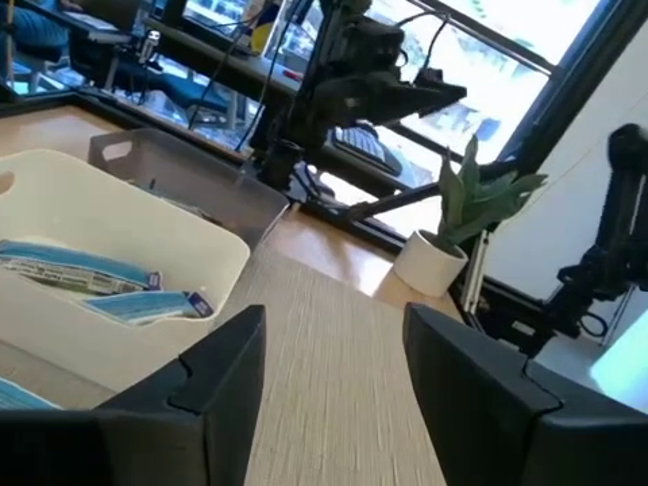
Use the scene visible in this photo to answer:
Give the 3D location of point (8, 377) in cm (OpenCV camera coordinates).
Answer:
(-19.6, 8.4, 25.3)

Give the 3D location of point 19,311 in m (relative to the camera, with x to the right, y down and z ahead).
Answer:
(-0.191, 0.043, 0.257)

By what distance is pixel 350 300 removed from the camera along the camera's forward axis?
0.57 m

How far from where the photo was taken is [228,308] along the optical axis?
1.386 ft

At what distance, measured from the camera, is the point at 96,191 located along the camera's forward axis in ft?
1.20

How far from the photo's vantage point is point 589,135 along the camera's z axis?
272.6 cm

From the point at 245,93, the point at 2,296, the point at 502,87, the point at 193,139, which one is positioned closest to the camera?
the point at 2,296

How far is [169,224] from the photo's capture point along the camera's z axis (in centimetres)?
37.5

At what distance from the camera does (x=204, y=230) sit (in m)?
0.38

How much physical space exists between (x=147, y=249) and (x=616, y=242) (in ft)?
2.60

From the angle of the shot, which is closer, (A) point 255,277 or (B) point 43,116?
(A) point 255,277

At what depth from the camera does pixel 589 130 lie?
8.919 ft

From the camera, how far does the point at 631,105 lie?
8.667 feet

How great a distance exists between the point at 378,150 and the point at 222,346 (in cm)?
119.7

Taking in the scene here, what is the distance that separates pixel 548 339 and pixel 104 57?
2140mm

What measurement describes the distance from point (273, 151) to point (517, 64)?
2.86 meters

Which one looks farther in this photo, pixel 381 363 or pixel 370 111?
pixel 370 111

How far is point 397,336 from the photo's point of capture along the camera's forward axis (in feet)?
1.78

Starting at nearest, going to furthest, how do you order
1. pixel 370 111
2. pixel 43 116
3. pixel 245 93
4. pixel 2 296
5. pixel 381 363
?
pixel 2 296, pixel 381 363, pixel 370 111, pixel 43 116, pixel 245 93

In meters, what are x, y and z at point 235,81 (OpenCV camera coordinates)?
(-0.213, -0.386, 1.034)

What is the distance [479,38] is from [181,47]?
8.296ft

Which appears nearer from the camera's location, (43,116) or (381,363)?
(381,363)

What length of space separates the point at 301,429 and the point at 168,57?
100.0 cm
